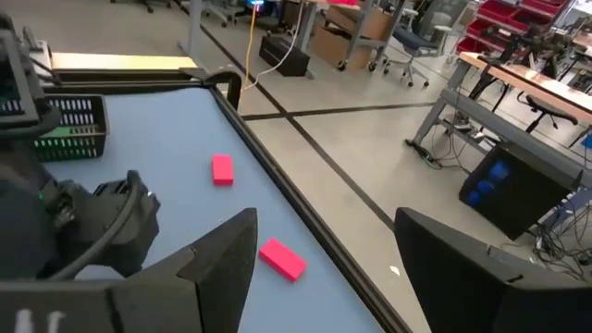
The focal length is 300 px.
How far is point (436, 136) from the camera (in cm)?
273.8
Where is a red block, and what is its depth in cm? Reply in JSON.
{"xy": [276, 254], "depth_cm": 38.3}
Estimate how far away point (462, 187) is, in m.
2.273
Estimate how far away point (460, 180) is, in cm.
237.8
